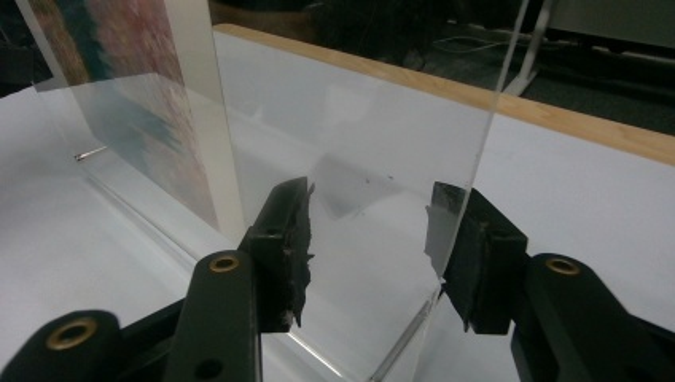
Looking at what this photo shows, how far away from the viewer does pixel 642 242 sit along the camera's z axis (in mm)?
237

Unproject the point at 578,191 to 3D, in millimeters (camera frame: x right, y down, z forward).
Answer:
(193, 0, 273)

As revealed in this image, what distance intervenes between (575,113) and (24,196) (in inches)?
21.73

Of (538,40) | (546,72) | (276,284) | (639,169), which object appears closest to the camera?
(276,284)

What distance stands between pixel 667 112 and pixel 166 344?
1930 millimetres

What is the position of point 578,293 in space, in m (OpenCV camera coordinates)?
(0.044, 0.018, 0.062)

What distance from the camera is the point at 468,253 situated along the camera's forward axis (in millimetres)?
81

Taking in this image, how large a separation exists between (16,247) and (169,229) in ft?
0.386

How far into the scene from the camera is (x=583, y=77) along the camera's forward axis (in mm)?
1598

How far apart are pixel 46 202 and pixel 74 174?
0.121 feet

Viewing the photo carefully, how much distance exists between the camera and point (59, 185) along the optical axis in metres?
0.315

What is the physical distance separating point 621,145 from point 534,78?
150.7 centimetres

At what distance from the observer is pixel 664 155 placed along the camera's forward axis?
321mm

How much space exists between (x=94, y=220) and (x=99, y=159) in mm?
81

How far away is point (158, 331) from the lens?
0.221 feet

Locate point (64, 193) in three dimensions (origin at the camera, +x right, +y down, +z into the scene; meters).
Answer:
(-0.243, 0.001, 0.307)

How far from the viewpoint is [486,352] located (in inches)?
7.67

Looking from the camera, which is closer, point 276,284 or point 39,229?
point 276,284

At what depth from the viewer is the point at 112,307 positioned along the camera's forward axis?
0.227 m

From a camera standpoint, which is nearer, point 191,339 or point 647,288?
point 191,339

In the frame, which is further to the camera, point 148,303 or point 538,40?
point 538,40

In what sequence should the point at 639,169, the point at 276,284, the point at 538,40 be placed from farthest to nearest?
the point at 538,40, the point at 639,169, the point at 276,284

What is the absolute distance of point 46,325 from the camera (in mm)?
57
